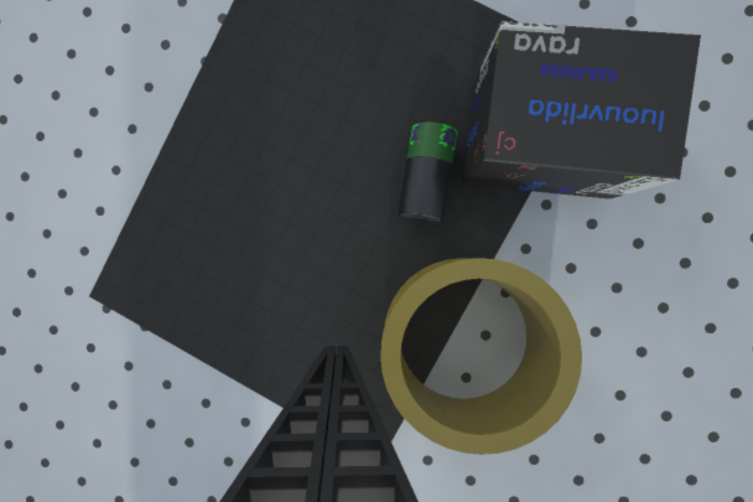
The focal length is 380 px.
what move, relative to the hand itself, reaches the battery @ x=427, y=171
A rough figure will do.
5 cm to the right, then 7 cm up, then 8 cm forward
what move, relative to the hand itself, reaches the roll of tape @ x=513, y=400
A rough figure will do.
9 cm to the right, then 5 cm down, then 4 cm forward
what move, relative to the hand itself, reaches the box @ x=581, y=109
A rough figure will do.
11 cm to the right, then 9 cm up, then 5 cm forward
what move, relative to the hand itself, reaches the surface at x=699, y=388
A rough figure will do.
21 cm to the right, then 6 cm down, then 5 cm forward
